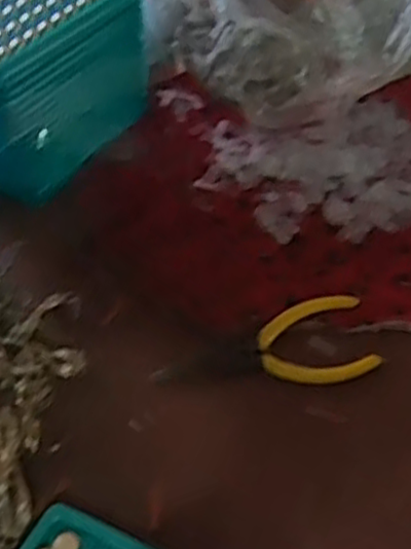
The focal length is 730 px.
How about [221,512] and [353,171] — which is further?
[353,171]

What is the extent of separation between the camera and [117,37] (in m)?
0.503

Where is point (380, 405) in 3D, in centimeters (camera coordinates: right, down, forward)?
(9.3, 7.0, 38.8)

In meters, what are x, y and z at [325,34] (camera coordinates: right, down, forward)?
(0.086, -0.172, 0.514)

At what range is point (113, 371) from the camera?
1.369 ft

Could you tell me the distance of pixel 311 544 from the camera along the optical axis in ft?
1.150

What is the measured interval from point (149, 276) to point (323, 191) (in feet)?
0.432

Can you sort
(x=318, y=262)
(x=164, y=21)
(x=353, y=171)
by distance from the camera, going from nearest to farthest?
1. (x=318, y=262)
2. (x=353, y=171)
3. (x=164, y=21)

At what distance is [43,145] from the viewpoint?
459mm

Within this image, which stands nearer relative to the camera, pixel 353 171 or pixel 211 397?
pixel 211 397

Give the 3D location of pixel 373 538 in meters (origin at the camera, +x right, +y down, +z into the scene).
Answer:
(0.080, 0.125, 0.349)

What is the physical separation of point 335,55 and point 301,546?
33.5 centimetres

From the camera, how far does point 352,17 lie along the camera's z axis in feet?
1.741

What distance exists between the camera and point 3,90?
1.438 feet

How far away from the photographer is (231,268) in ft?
1.468

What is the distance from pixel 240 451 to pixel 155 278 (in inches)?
4.93

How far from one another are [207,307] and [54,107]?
6.30 inches

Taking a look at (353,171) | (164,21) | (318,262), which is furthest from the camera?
(164,21)

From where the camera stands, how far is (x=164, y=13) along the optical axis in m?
0.580

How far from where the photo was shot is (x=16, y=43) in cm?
45.5

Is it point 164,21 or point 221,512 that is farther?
point 164,21

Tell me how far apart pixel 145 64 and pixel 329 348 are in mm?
260

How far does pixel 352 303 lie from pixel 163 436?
130 millimetres
